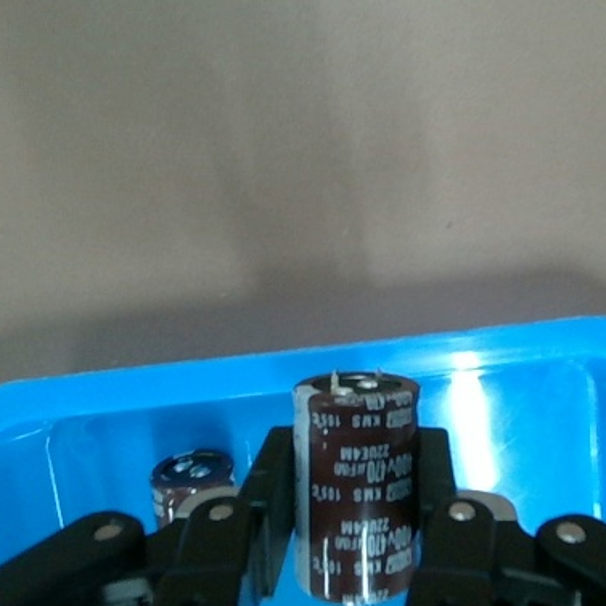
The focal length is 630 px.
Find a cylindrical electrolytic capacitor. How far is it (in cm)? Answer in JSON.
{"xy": [185, 474], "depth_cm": 22.3}
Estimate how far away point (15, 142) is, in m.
0.225
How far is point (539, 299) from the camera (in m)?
0.244
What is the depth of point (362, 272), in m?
0.239
